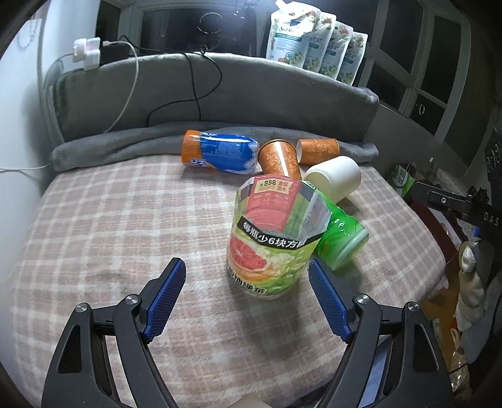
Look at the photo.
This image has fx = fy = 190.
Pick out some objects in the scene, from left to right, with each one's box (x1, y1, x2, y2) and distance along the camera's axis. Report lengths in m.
1. gray plush cushion: [50, 122, 378, 172]; 0.295 m
2. gray plush cushion: [52, 54, 378, 142]; 0.344 m
3. orange paper cup: [258, 139, 302, 180]; 0.290 m
4. orange paper cup: [296, 139, 340, 165]; 0.364 m

